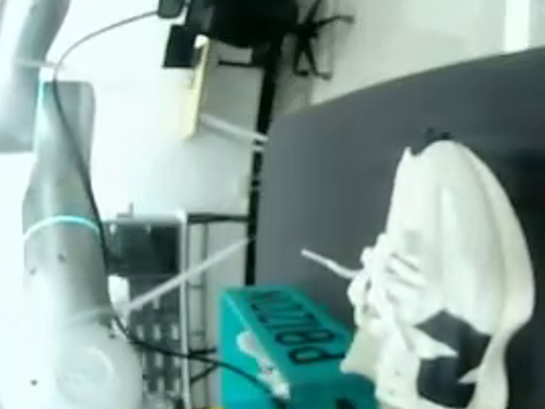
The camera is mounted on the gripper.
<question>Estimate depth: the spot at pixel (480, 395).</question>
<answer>In camera coordinates, the spot at pixel (480, 395) has a depth of 0.30 metres.</answer>
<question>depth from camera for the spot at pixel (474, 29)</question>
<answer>The camera is separated from the spot at pixel (474, 29) by 1.41 metres.</answer>
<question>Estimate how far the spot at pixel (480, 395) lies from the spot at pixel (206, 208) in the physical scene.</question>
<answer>The estimated distance from the spot at pixel (480, 395) to the spot at pixel (206, 208) is 3.12 metres.</answer>
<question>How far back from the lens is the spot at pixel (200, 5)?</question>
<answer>The camera is separated from the spot at pixel (200, 5) by 2.13 metres.</answer>
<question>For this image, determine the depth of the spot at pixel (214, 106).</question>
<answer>The distance between the lens and the spot at pixel (214, 106) is 3.38 metres.</answer>
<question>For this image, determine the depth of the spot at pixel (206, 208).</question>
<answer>From the lens, the spot at pixel (206, 208) is about 3.34 metres away.</answer>
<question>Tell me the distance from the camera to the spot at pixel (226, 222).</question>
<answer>The spot at pixel (226, 222) lies at roughly 3.40 metres from the camera.</answer>
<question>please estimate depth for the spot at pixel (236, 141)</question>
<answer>From the look of it, the spot at pixel (236, 141) is 3.40 metres from the camera.</answer>
